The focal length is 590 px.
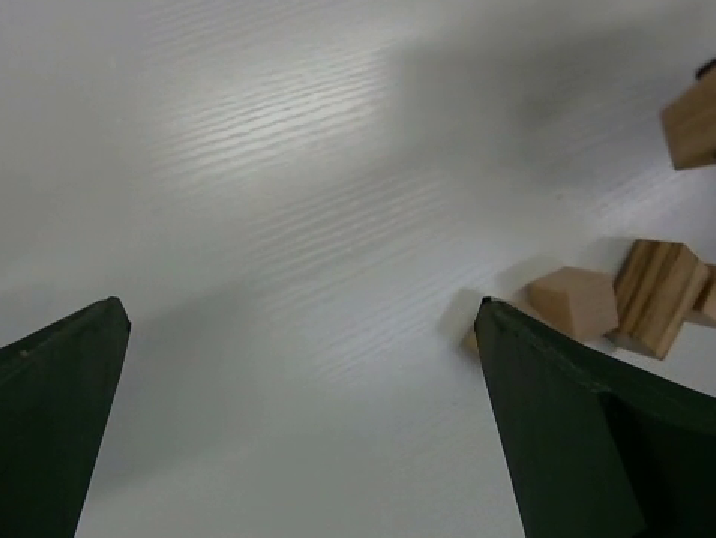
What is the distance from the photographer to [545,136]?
0.313 meters

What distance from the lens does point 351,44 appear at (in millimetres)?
261

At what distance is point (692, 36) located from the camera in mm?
349

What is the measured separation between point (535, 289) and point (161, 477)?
204mm

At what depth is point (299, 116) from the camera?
0.255m

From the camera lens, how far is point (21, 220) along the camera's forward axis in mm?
215

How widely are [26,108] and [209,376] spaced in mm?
130

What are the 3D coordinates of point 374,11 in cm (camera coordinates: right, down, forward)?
(0.8, -11.7, 26.3)

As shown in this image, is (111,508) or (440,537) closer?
(111,508)

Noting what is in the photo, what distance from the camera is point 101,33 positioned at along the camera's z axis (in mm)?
218

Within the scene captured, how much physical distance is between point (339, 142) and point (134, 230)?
98 mm

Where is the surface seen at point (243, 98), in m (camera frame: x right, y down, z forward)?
(-0.048, -0.072, 0.244)

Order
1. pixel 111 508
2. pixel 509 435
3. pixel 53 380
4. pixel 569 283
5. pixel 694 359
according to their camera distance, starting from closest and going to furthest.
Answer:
pixel 53 380, pixel 509 435, pixel 111 508, pixel 569 283, pixel 694 359

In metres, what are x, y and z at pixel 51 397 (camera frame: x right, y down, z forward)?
(-0.059, 0.025, 0.110)

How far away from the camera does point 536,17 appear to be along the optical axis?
0.987ft

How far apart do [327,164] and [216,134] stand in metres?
0.052

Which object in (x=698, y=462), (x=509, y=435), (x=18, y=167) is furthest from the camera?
(x=18, y=167)

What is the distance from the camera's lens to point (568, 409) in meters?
0.100

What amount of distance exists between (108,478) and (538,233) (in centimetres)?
23.9

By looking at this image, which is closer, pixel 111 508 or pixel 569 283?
pixel 111 508

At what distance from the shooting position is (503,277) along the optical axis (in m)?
0.313

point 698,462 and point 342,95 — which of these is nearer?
point 698,462

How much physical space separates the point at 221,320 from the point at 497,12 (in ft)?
0.660
